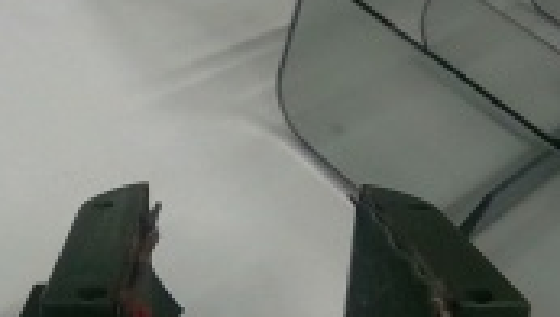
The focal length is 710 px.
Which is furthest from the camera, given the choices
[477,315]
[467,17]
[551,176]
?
[467,17]

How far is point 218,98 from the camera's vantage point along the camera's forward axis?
192 millimetres

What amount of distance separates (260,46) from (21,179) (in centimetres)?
8.5

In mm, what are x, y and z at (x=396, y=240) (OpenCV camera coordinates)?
(14, 10, 87)

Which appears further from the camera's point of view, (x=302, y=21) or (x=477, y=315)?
(x=302, y=21)

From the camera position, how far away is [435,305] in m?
0.07

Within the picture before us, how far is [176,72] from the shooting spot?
19.6cm

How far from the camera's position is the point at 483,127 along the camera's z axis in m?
0.14

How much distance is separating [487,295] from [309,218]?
0.10m

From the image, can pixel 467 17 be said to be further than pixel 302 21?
Yes

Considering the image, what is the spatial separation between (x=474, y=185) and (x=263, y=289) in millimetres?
49

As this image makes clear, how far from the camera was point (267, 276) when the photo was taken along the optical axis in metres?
0.15

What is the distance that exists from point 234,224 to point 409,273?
0.09 metres

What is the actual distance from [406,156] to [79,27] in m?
0.10

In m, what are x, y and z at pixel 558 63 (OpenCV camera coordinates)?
(0.087, -0.029, 0.239)

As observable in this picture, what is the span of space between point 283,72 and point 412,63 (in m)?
0.04

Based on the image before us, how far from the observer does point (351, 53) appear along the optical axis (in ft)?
0.52

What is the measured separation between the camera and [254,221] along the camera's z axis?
6.52 inches

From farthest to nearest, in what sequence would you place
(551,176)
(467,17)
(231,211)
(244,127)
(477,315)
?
(467,17), (244,127), (231,211), (551,176), (477,315)

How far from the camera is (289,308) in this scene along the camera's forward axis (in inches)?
5.95

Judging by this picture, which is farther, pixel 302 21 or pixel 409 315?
pixel 302 21

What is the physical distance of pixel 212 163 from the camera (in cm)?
17.5

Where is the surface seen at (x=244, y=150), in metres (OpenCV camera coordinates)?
(-0.010, -0.002, 0.181)
